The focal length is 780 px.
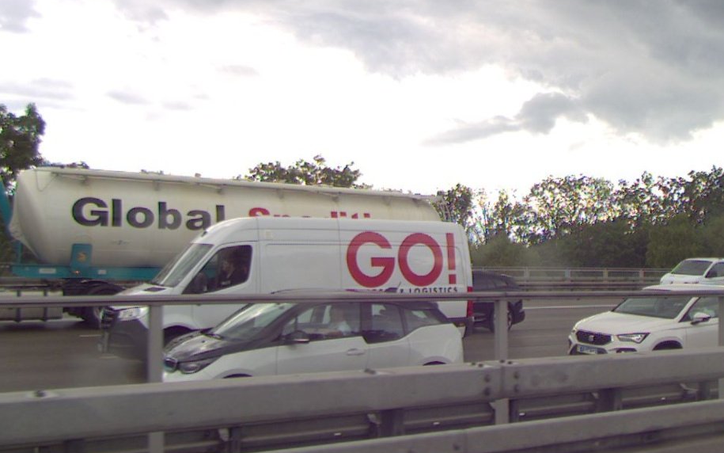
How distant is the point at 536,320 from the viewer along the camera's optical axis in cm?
2179

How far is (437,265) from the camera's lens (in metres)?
15.1

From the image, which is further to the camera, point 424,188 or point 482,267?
point 424,188

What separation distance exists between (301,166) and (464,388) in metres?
53.3

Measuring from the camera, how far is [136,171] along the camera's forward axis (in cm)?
2029

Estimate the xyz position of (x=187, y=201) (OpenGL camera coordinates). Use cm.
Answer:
(-450, 62, -2053)

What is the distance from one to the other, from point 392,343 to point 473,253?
6.20 m

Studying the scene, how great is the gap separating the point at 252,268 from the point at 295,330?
4601 mm

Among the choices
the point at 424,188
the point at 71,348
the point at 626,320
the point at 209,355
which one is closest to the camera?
the point at 209,355

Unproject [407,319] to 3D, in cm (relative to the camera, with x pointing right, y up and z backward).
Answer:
(58, -113, -981)

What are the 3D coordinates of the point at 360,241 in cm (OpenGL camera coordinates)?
(-1, -26, -1442)

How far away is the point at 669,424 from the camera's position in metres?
3.94

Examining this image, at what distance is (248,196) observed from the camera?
70.1 feet

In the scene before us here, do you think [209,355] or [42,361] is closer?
[209,355]

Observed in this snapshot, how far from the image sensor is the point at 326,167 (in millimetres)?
55291

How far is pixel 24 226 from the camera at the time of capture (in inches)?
776

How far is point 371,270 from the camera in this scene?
47.4 ft

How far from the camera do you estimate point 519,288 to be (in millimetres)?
5562

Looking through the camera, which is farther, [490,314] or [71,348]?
[71,348]

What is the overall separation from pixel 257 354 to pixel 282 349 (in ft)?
0.96

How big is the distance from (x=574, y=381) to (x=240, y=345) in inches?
216

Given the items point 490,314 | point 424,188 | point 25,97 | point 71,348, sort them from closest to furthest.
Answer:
point 490,314 < point 71,348 < point 424,188 < point 25,97

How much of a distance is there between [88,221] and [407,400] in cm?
1738
